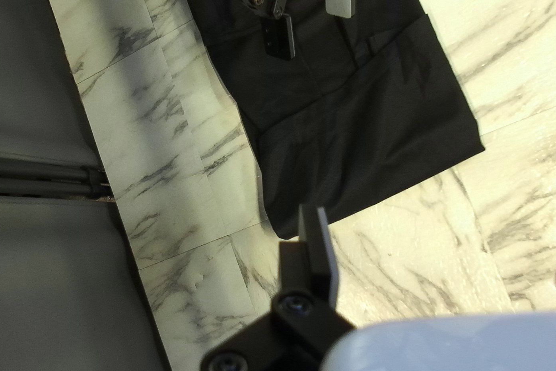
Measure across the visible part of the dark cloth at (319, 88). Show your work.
True size ~ 26.0 cm
Opposite edges: (241, 118), (439, 44)
Size in the image = sqrt((439 - 241)**2 + (118 - 44)**2) = 211 px
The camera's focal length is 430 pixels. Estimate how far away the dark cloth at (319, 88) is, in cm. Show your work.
Depth = focal length * true size / size in the image = 430 * 26.0 / 211 = 53.0 cm
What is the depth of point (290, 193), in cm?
54.6
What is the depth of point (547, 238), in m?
0.491
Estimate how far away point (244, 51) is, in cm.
58.1
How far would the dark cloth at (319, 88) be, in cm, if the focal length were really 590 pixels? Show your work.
Depth = focal length * true size / size in the image = 590 * 26.0 / 211 = 72.7 cm
